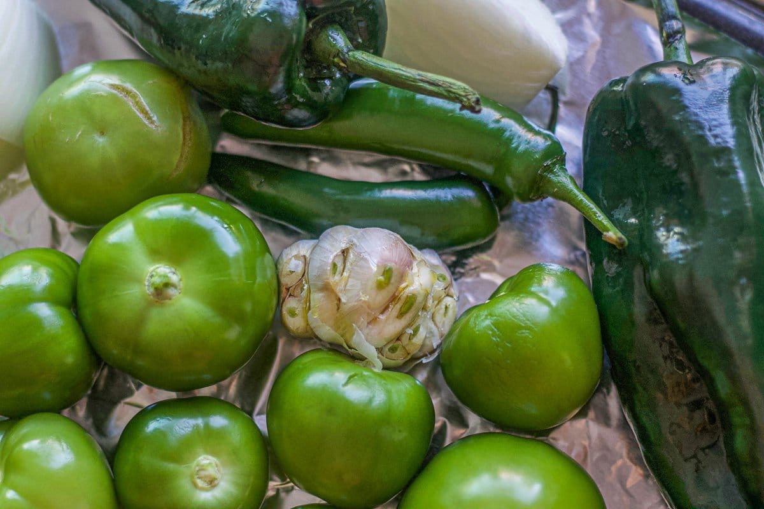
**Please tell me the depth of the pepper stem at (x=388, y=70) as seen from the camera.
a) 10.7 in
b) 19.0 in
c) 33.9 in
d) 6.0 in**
a

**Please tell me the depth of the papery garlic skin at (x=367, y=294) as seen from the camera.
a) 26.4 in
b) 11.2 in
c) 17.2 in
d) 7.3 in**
b

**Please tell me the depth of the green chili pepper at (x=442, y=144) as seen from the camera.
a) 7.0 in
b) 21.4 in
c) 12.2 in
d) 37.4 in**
c

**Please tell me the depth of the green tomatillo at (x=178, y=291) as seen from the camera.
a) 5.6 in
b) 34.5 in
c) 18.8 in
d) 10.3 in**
d

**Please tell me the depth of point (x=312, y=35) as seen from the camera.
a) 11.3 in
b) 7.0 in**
a

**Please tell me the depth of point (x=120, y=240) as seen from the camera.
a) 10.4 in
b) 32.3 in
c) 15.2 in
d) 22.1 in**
a

